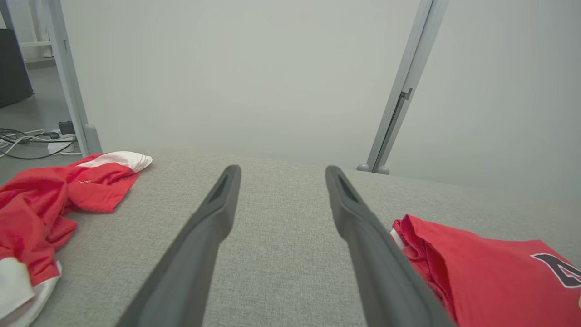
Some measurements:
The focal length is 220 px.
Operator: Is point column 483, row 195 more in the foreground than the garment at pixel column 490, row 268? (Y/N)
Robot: N
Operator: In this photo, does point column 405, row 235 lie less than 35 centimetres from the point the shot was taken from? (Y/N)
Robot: Y
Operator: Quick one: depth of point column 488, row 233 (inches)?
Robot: 12.3
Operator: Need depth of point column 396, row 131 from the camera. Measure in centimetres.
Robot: 68.8
